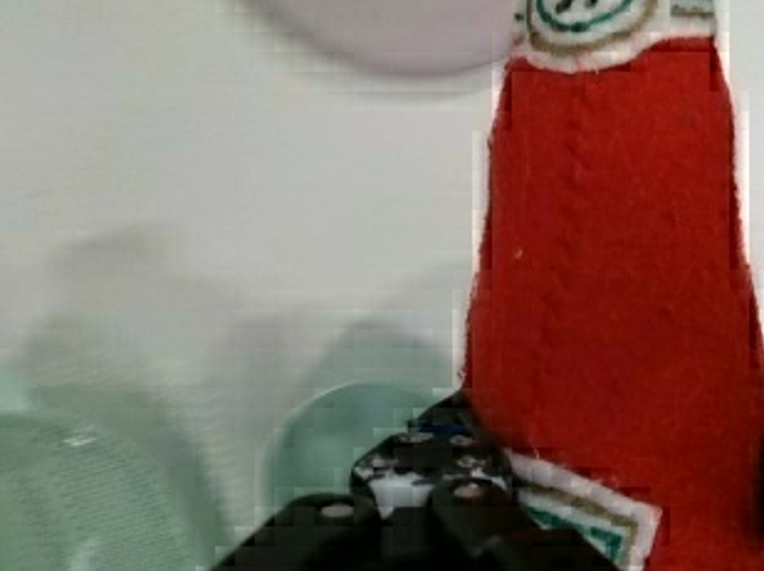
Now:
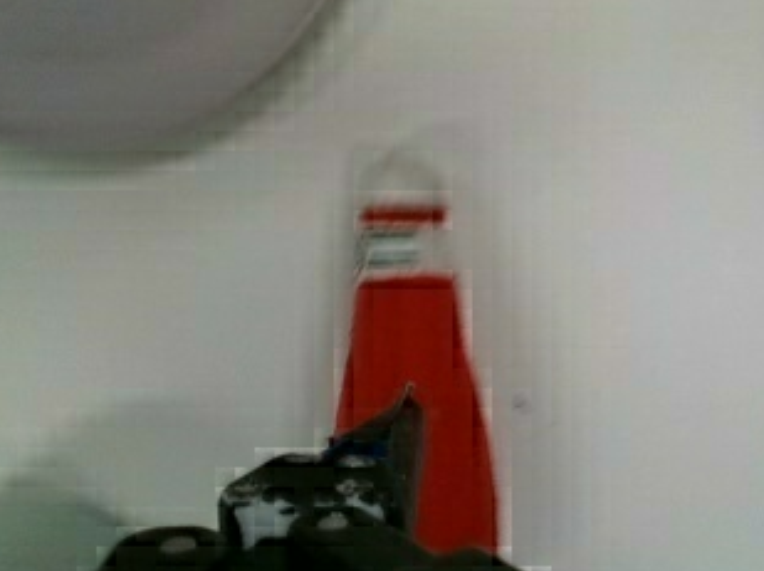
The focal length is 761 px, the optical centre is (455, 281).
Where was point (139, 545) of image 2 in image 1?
on the gripper
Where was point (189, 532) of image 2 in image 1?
on the gripper
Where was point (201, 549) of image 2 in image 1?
on the gripper
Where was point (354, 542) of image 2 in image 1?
on the gripper
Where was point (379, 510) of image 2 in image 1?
on the gripper
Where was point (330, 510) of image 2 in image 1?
on the gripper
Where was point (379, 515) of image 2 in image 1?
on the gripper
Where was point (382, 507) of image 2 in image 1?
on the gripper
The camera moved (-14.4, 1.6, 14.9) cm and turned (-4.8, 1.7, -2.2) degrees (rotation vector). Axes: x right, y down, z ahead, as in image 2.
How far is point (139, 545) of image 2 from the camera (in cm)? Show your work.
Match in image 1: it moves with the camera, so can't triangulate
Estimated depth ~ 9.3 cm
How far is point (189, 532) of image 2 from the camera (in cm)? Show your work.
Match in image 1: it moves with the camera, so can't triangulate
Estimated depth ~ 9.4 cm
